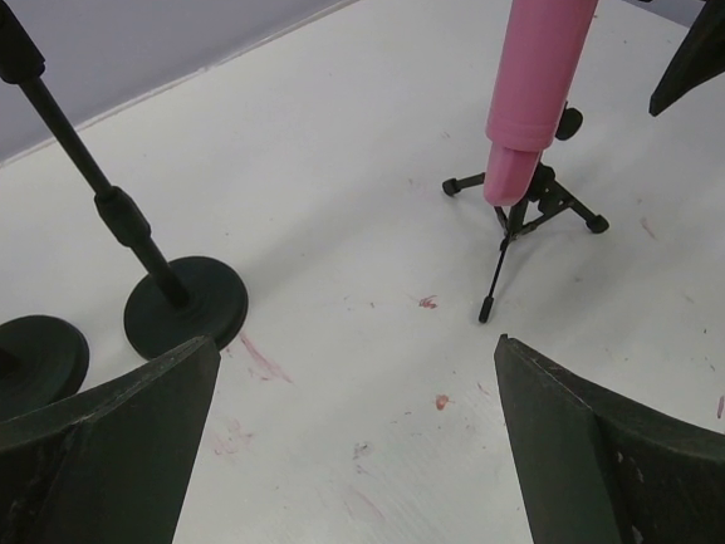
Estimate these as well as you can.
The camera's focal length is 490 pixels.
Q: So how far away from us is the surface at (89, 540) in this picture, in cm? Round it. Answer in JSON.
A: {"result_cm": 8}
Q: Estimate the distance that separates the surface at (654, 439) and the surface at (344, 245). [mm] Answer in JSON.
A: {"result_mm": 420}
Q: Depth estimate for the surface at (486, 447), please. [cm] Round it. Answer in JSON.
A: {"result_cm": 36}
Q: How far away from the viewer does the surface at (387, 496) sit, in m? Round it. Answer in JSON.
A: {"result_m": 0.35}
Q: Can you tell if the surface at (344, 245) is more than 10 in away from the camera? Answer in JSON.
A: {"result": true}
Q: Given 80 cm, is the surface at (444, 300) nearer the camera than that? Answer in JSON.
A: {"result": true}
